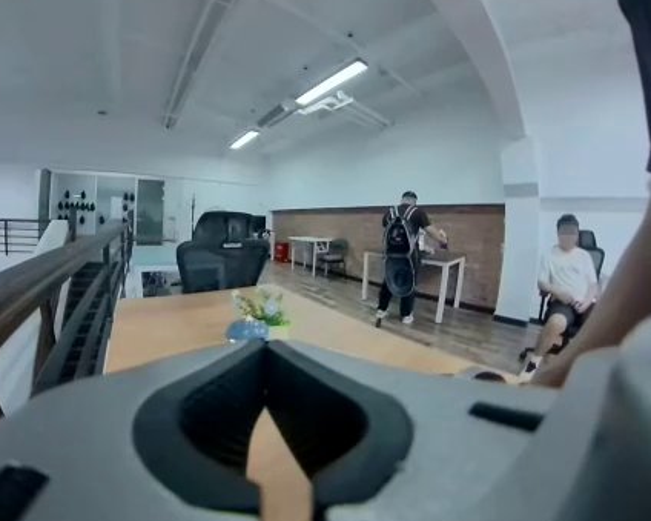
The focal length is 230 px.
Is it the spot at pixel (204, 237) or the spot at pixel (313, 106) that's closer to the camera?
Answer: the spot at pixel (204, 237)
Find the distance between the spot at pixel (361, 194) and the camera. I need it in cm.
Answer: roughly 412 cm
Can you tell how far the spot at pixel (310, 73) is from the camera in cm?
Answer: roughly 281 cm
Tell me the distance from the viewpoint to the spot at pixel (450, 197). I need it in cm.
Answer: roughly 308 cm
Not the pixel distance, the real one: how far is the spot at pixel (450, 197) from the spot at pixel (120, 268) in cm?
Answer: roughly 412 cm
Any idea how far the spot at pixel (310, 73) is from the spot at pixel (393, 280) in cm?
Answer: roughly 313 cm
